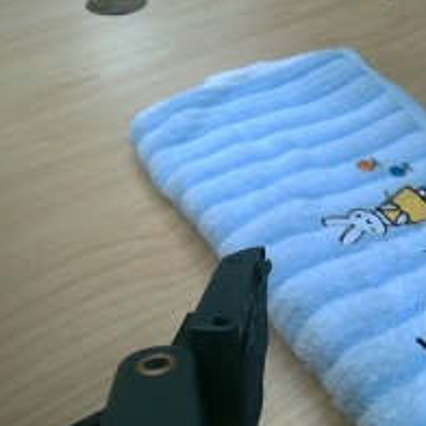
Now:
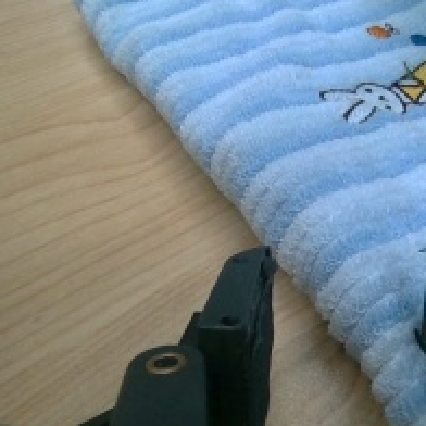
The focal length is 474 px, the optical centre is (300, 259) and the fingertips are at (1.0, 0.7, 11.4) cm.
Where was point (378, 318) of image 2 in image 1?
[367, 394]
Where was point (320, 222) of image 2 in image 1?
[324, 324]
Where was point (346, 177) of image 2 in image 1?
[342, 288]
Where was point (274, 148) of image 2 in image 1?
[290, 268]
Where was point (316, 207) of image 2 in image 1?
[321, 313]
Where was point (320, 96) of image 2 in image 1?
[322, 223]
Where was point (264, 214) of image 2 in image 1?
[283, 316]
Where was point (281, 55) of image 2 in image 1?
[292, 190]
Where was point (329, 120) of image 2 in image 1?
[329, 243]
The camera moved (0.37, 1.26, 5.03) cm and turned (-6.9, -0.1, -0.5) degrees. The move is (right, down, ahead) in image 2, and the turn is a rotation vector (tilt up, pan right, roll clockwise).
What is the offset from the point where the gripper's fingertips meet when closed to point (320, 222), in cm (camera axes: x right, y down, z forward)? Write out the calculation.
Match in image 1: (324, 324)
Lens distortion: small
With the camera's turn undone = (324, 324) rotated by (6.9, 0.1, 0.5) degrees = (324, 267)
Parallax in y = 267 - 222 = 45 px
Pixels from centre = 267 - 259 = 8 px
Depth = (focal length × move down - pixels from centre × move ahead) / parallax = (474 × 1.26 - 8 × 5.03) / 45 = (597.24 - 40.24) / 45 = 557 / 45 = 12.4 cm
Right of the camera = (x - centre x) × depth / focal length = (320 - 300) × 12.4 / 474 = 0.5 cm
Down from the camera = (y - centre y) × depth / focal length = (222 - 259) × 12.4 / 474 = -1.0 cm
Offset = (right, down, depth) - fingertips = (0.5, -1.0, 12.4) - (1.0, 0.7, 11.4) = (-0.5, -1.7, 1.0) cm
If I closed now, would that point be between the fingertips? no
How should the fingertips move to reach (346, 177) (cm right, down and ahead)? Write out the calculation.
Match in image 1: (342, 288)
Lens distortion: small
With the camera's turn undone = (342, 288) rotated by (6.9, 0.1, 0.5) degrees = (343, 231)
Parallax in y = 231 - 177 = 54 px
Pixels from centre = 231 - 259 = -28 px
Depth = (focal length × move down - pixels from centre × move ahead) / parallax = (474 × 1.26 - (-28) × 5.03) / 54 = (597.24 - (-140.84)) / 54 = 738.08 / 54 = 13.7 cm
Right of the camera = (x - centre x) × depth / focal length = (346 - 300) × 13.7 / 474 = 1.3 cm
Down from the camera = (y - centre y) × depth / focal length = (177 - 259) × 13.7 / 474 = -2.4 cm
Offset = (right, down, depth) - fingertips = (1.3, -2.4, 13.7) - (1.0, 0.7, 11.4) = (0.3, -3.1, 2.3) cm
If I closed now, would that point be between the fingertips? no
